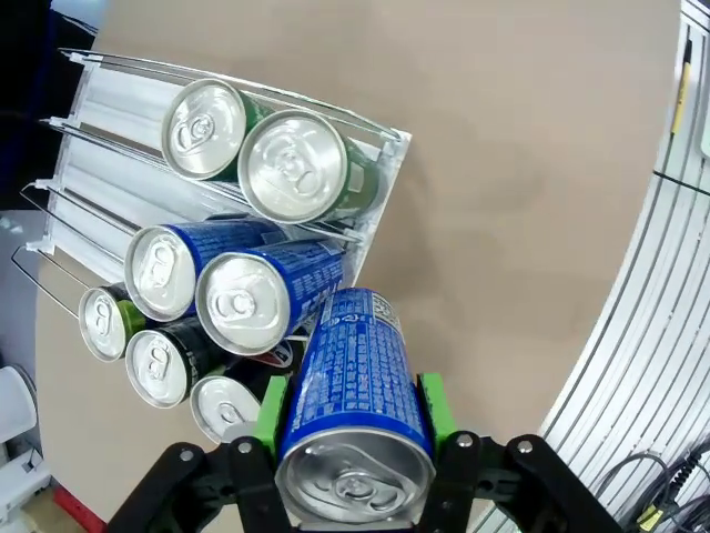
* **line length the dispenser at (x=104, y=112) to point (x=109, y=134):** 2.8cm.
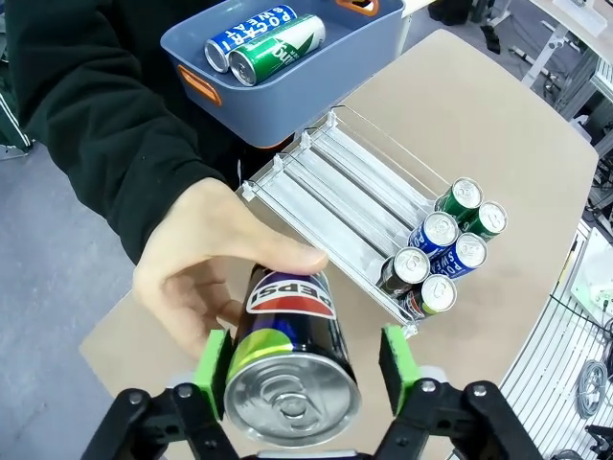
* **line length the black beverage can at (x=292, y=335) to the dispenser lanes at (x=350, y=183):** 53.1cm.
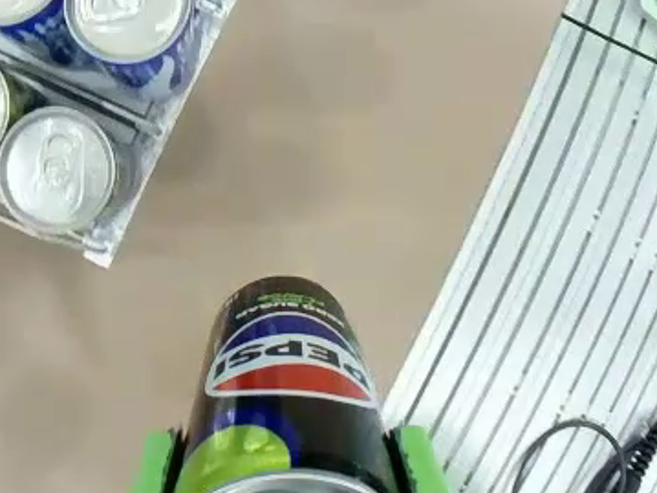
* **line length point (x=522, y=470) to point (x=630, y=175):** 30.8cm.
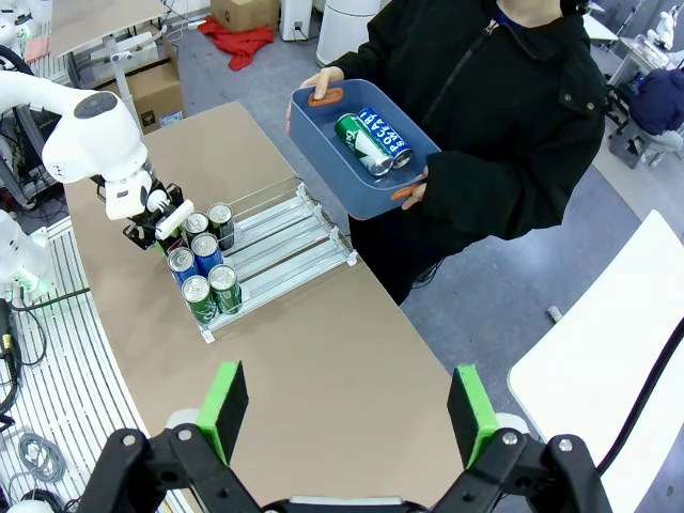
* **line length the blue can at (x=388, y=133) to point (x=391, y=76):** 16.6cm.
